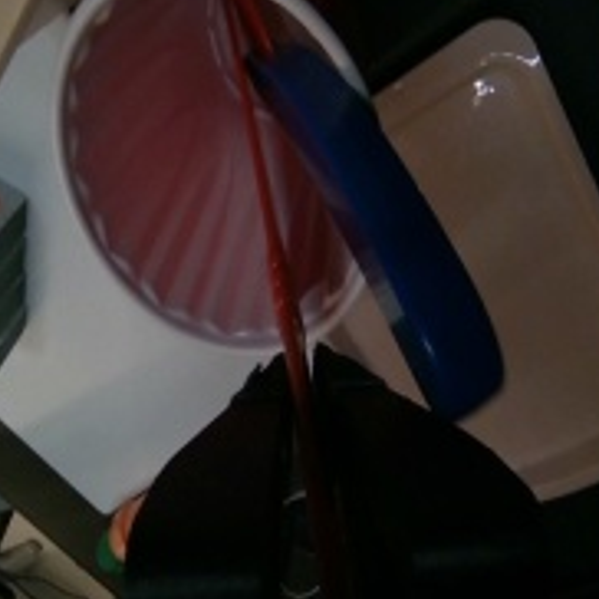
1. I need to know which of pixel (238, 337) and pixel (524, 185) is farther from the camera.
pixel (524, 185)
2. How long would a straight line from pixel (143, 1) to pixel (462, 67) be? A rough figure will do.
13cm
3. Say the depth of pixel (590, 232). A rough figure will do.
24cm
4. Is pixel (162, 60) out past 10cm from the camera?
yep
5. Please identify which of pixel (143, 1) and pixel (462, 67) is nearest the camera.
pixel (143, 1)
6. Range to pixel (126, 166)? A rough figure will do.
18cm
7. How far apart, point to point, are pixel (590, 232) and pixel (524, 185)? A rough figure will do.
4cm
